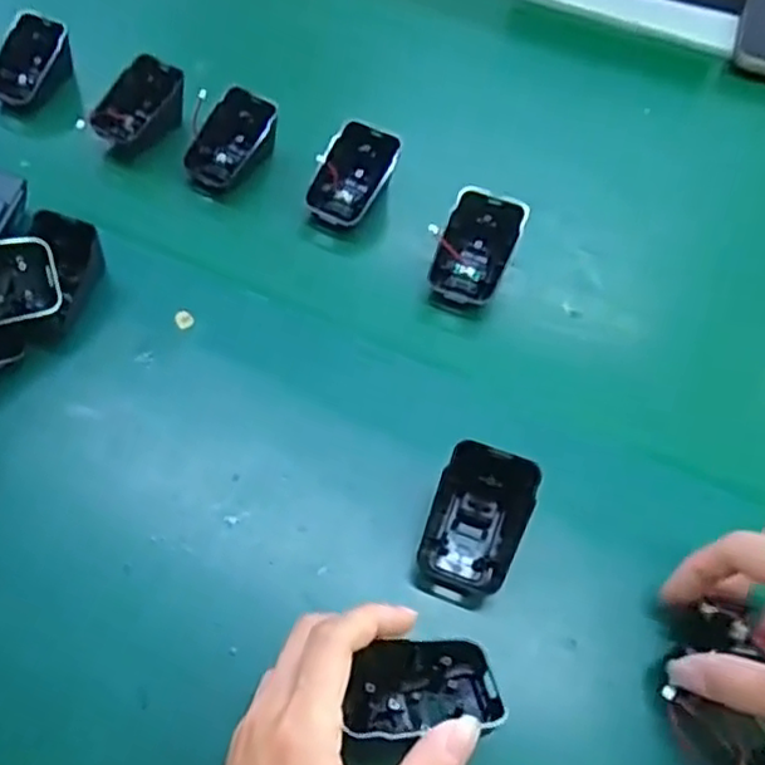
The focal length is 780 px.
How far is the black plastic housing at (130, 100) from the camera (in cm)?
55.1
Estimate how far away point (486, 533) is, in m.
0.36
